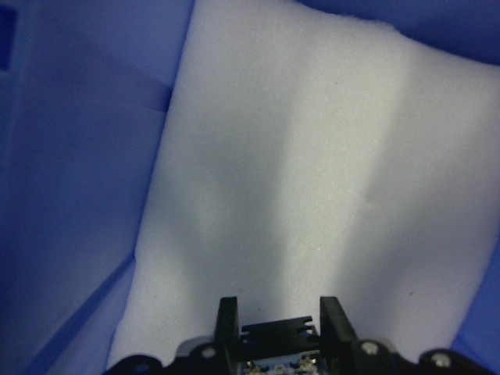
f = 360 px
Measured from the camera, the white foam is 0.174 metres away.
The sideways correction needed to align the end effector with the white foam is 0.024 metres to the right.
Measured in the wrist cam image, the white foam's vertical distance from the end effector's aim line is 0.068 metres up.
